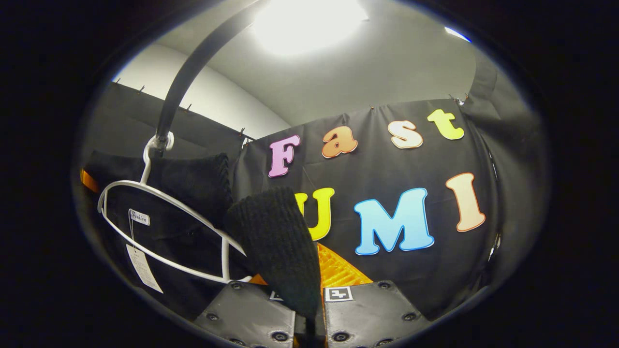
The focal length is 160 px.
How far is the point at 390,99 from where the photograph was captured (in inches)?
77.17

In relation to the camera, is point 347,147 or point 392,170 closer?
point 392,170

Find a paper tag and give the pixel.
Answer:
(142, 268)

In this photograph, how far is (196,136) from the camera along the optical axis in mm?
986

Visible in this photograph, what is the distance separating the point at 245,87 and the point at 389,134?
2.732 meters

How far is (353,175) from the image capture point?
75.7 centimetres

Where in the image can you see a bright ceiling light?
(304, 22)

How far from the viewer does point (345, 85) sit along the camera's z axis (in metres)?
1.949

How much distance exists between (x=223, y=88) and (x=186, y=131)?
186.9 centimetres

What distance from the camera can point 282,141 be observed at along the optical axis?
1.136m

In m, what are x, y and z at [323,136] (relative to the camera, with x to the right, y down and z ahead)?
(0.084, -0.310, 0.986)

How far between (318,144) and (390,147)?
1.464 ft

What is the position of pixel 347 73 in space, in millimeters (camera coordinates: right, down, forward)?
(543, -1712, 1719)

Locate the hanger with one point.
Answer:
[159,227]

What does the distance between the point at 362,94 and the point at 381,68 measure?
25.00 inches

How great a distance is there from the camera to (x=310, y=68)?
68.57 inches

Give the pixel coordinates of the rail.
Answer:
(188, 81)

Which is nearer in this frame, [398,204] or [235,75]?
[398,204]

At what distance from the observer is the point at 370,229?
0.585m

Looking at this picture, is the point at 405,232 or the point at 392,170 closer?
the point at 405,232

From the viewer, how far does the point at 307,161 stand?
3.106 ft
